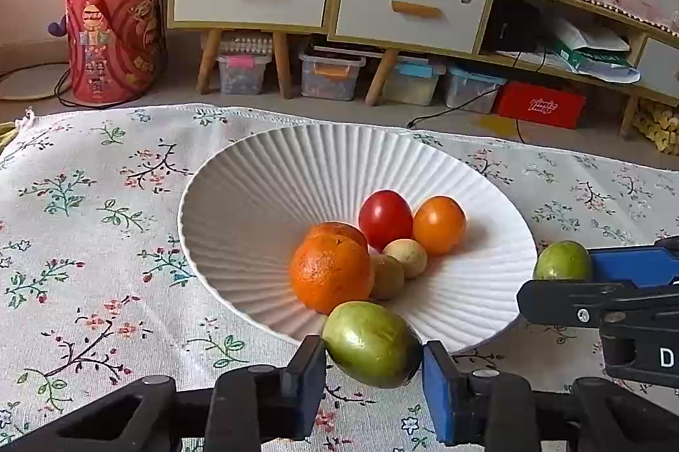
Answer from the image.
1. Suppose a pointer is wrongly resting on the red drum instead of the orange tomato at pixel (438, 225). To fix it, should it slide left or right in the picture?
right
2. Suppose the red tomato at pixel (384, 218) is to be moved into the red drum's column of the photo. Is the needed shift toward the right?
no
3. Plotting raw top-origin pixel (x, y) centers on a standard y-up chart, which point sits nearer the chart's bottom, the red tomato at pixel (384, 218) or the red drum?
the red drum
4. Suppose one were moved onto the camera's line of sight to the other, both keeping their distances. Which of the green fruit at pixel (371, 343) or the red drum would be blocked?
the red drum
5. Under the convention that brightness falls off with distance from the lens in a depth image, which object shows up more dimly, the red drum or the orange tomato at pixel (438, 225)?
the red drum
6. Flicking between left and right images of a stereo camera here, which would appear to jump less: the red tomato at pixel (384, 218) or the green fruit at pixel (371, 343)?
the red tomato
